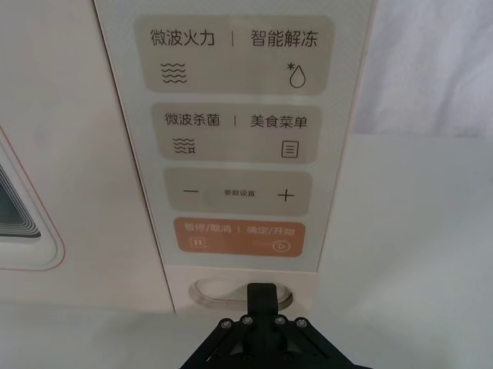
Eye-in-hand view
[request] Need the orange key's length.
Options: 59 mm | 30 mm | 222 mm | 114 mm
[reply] 59 mm
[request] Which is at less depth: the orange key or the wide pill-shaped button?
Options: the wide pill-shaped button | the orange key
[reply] the orange key
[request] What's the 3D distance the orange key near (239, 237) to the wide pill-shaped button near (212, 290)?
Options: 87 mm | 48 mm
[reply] 48 mm
